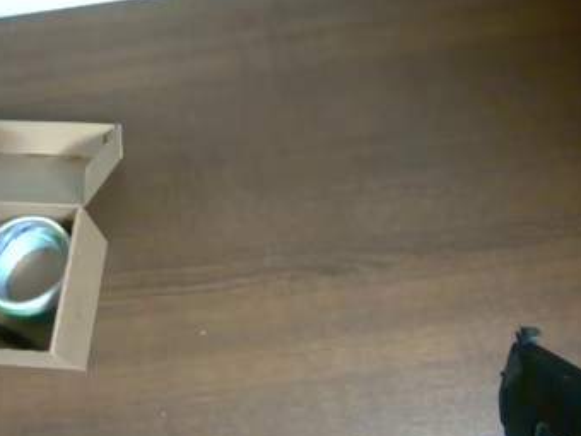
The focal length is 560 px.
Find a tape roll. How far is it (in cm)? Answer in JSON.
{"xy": [21, 271], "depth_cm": 58.4}
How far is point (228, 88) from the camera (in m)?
0.691
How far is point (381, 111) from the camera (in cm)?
66.5
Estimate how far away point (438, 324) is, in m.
0.547
